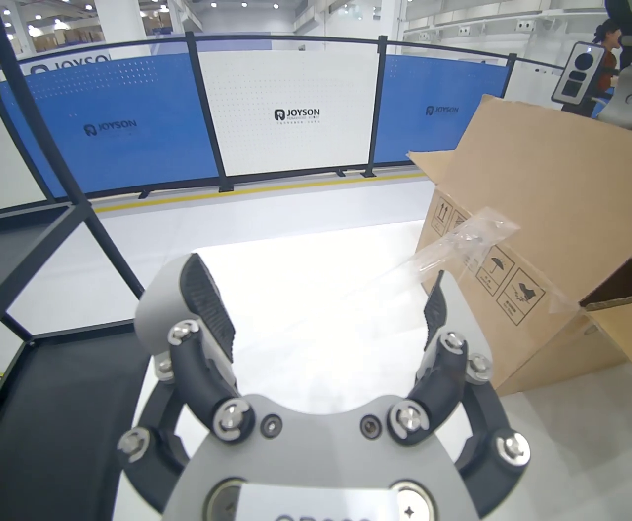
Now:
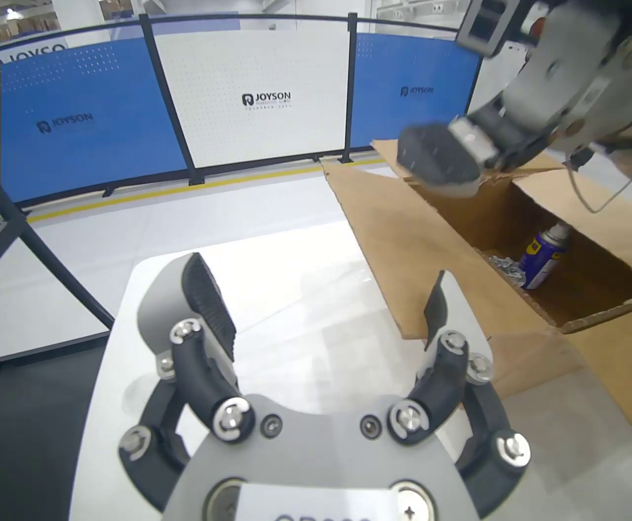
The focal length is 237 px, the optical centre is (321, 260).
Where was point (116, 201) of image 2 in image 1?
[151, 203]
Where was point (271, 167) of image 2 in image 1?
[296, 178]
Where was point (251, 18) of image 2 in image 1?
[282, 39]
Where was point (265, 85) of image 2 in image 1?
[297, 102]
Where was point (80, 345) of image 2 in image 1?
[116, 328]
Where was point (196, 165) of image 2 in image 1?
[227, 173]
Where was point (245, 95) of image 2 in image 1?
[277, 111]
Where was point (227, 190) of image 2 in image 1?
[254, 198]
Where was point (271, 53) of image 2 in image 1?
[304, 72]
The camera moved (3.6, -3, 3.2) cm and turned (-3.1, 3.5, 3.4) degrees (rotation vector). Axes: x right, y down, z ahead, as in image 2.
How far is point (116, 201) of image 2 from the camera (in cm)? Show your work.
Same point in image 1: (151, 203)
Lens distortion: too large to triangulate
Depth ≈ 187.7 cm
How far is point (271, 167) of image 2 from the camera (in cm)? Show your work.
Same point in image 1: (296, 178)
Lens distortion: small
Without the rotation = (296, 178) rotated by (3.1, -3.5, -3.4) degrees = (275, 165)
Disparity in x = 275 − 271 = 4 px, too small to triangulate
Depth ≈ 233.9 cm
